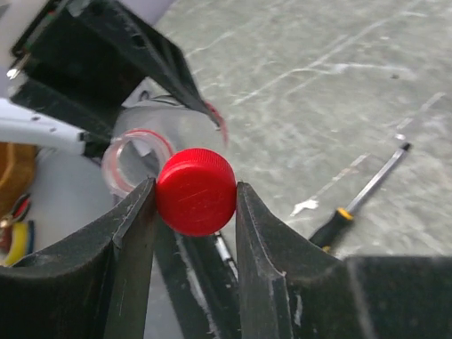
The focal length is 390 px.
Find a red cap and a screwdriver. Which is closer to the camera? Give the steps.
Red cap: pixel (195, 191), depth ≈ 13.7 cm
Screwdriver: pixel (328, 233), depth ≈ 42.1 cm
Depths: 13.7 < 42.1
Closer to the camera: red cap
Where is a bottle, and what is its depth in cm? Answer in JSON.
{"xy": [161, 128], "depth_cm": 23.3}
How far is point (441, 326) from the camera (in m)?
0.03
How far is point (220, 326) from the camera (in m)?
0.49
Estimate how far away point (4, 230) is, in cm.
83.4
